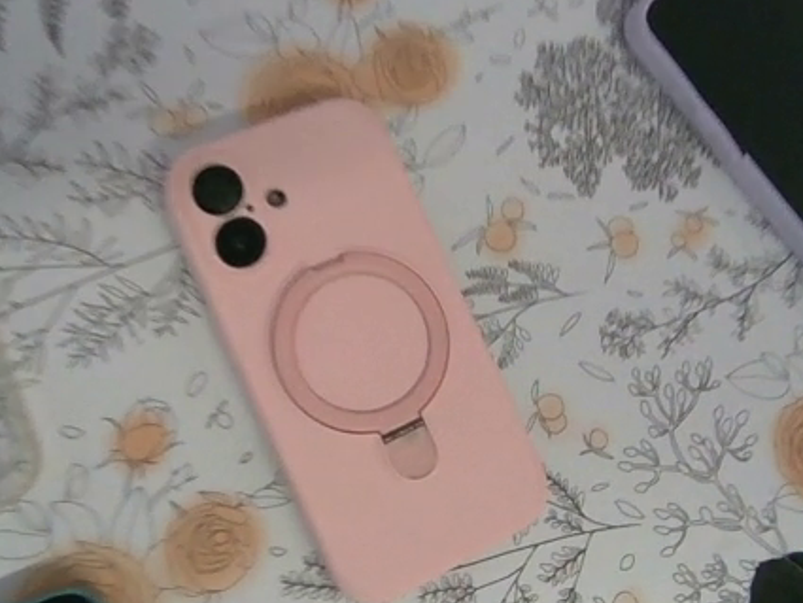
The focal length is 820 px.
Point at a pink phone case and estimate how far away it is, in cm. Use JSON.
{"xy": [359, 348], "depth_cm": 25.5}
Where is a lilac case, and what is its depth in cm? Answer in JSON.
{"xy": [732, 165], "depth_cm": 30.3}
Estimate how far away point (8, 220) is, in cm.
25.1
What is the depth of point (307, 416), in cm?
24.8
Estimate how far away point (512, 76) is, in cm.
29.6
